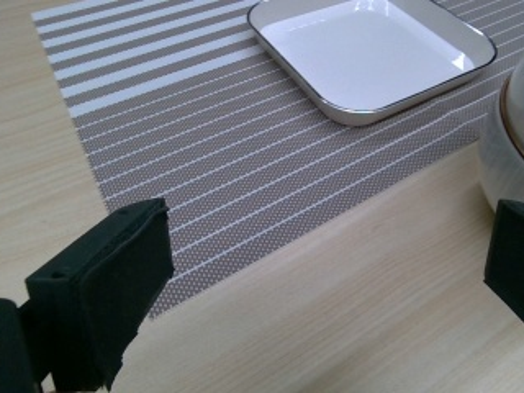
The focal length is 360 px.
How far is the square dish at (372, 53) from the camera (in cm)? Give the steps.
Actual size ≈ 15.8 cm
Edge pixels: (279, 63), (490, 63)
Apparent size = 490 - 279 = 211 px
Distance from the camera = focal length × actual size / apparent size = 360 × 15.8 / 211 = 27.0 cm
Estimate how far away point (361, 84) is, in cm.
25.8
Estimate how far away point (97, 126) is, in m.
0.23
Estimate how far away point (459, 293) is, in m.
0.17
